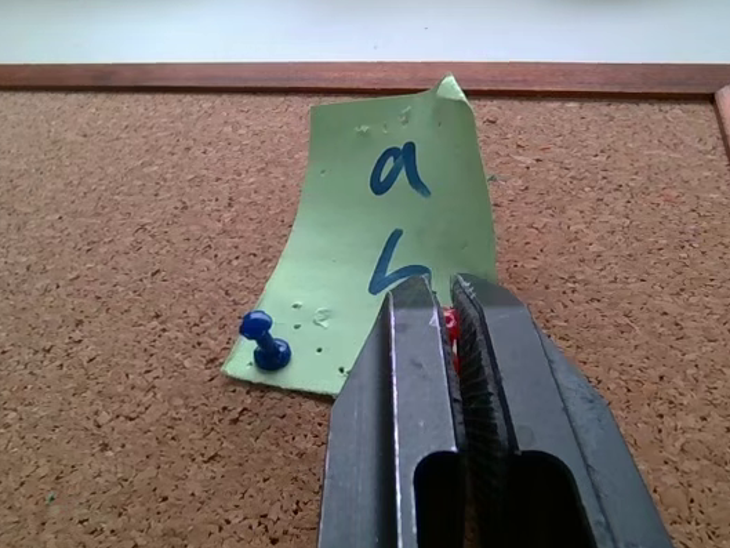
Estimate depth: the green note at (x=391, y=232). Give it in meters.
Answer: About 0.125m
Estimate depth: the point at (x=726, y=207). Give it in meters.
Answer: About 0.124m
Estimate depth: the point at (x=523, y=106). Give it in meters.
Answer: About 0.163m
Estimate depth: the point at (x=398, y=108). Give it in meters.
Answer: About 0.129m
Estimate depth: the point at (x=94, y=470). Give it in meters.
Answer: About 0.100m
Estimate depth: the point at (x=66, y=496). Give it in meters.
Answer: About 0.097m
